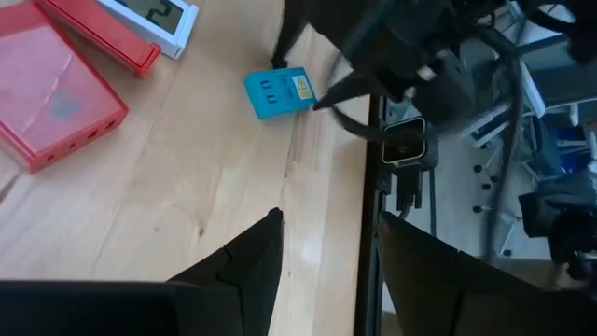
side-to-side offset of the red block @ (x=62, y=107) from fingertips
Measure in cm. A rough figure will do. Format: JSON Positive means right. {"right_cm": -11}
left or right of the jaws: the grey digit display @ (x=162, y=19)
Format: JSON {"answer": "left"}
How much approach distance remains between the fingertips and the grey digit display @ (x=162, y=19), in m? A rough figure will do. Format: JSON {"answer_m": 0.10}
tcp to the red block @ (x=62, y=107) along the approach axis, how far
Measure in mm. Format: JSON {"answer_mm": 29}
